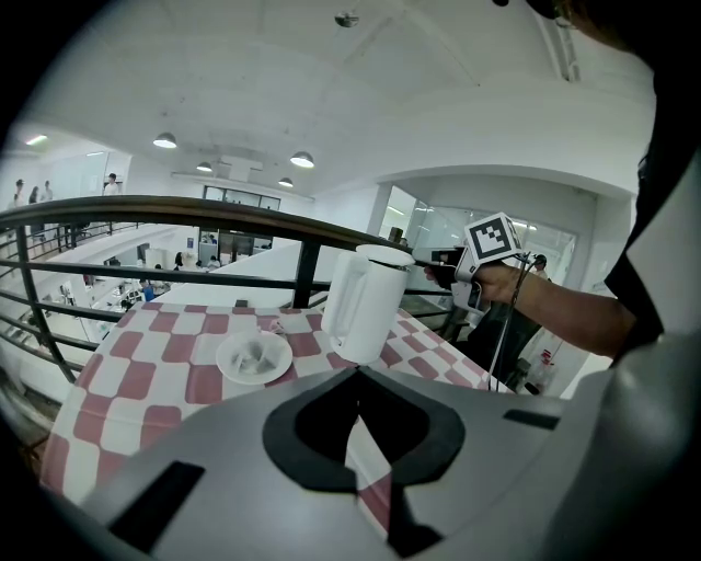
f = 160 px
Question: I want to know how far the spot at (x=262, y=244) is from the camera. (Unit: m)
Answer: The spot at (x=262, y=244) has a depth from the camera of 6.01 metres.

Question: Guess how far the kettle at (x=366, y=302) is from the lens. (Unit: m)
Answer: From the lens, the kettle at (x=366, y=302) is about 0.33 metres away.

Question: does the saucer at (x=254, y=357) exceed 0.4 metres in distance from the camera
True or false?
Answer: false

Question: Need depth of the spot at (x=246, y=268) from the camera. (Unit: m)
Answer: From the viewpoint of this photo, the spot at (x=246, y=268) is 1.66 metres away.

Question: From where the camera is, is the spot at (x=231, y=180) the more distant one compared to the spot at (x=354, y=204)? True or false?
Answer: true

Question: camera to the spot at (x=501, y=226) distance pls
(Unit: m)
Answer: Relative to the camera, the spot at (x=501, y=226) sits at a depth of 0.19 metres.

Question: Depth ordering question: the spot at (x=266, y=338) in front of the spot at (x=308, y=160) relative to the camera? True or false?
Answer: true

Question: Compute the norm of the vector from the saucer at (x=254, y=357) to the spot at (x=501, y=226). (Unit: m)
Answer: The distance from the saucer at (x=254, y=357) to the spot at (x=501, y=226) is 0.46 metres.

